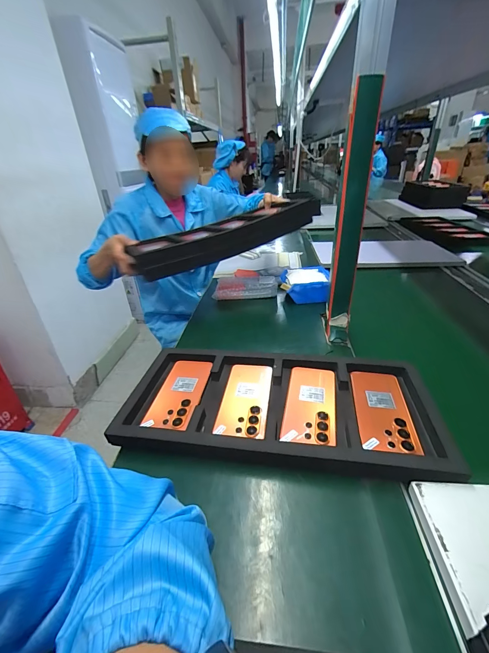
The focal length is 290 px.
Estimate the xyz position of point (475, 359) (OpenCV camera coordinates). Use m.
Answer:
(0.917, 0.129, 1.153)

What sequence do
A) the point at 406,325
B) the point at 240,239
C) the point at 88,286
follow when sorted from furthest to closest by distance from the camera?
the point at 406,325, the point at 88,286, the point at 240,239

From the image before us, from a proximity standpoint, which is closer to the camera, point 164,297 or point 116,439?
point 116,439

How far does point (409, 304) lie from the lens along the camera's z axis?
4.364 ft

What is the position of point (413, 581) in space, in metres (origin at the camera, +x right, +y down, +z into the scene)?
(0.167, 0.252, 0.287)

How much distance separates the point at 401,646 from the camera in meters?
0.253

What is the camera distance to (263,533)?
1.082 feet

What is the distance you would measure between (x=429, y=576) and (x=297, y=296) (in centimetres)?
60.9

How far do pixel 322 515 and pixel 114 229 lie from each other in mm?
963

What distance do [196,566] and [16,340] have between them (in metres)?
1.582

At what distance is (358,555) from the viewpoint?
0.309 meters

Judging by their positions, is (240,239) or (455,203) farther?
(455,203)

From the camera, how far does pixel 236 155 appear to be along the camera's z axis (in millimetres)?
1933

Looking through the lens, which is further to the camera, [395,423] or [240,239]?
[240,239]

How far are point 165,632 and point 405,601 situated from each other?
0.251 m

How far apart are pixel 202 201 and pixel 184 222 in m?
0.111

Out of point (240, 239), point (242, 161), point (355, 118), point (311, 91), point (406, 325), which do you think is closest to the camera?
point (355, 118)

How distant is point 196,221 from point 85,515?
40.22 inches

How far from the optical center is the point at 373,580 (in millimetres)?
291

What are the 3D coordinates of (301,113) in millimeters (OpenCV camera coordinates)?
(386, -1434, 1960)

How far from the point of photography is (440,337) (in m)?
1.248

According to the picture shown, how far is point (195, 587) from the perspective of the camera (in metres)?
0.177

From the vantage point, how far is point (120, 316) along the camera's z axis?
183.8 centimetres
